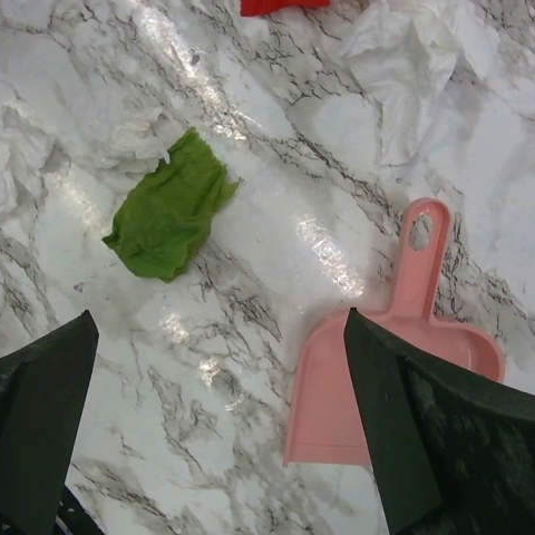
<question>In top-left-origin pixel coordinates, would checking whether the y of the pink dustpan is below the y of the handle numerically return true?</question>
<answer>no</answer>
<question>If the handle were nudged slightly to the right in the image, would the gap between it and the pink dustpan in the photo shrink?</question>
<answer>no</answer>
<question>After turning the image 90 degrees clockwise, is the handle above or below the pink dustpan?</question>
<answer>below</answer>
